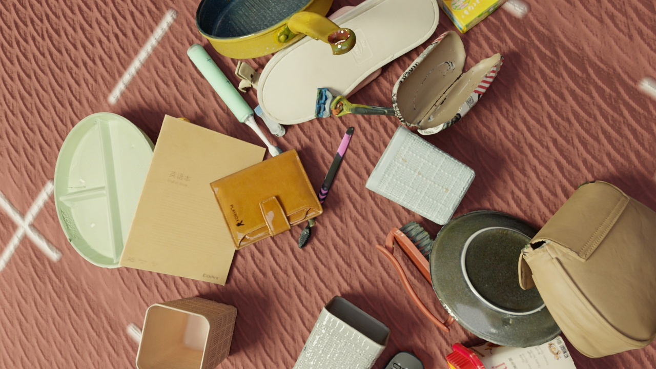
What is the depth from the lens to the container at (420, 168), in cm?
61.0
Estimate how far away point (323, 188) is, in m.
0.66
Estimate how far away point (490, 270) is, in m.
0.56
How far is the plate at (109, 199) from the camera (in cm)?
70.2
